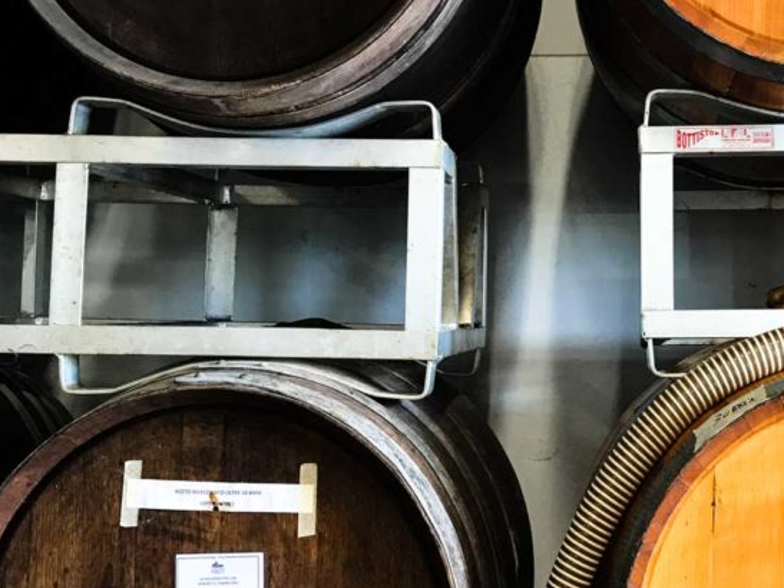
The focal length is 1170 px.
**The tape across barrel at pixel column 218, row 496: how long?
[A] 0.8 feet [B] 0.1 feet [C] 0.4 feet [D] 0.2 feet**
[A]

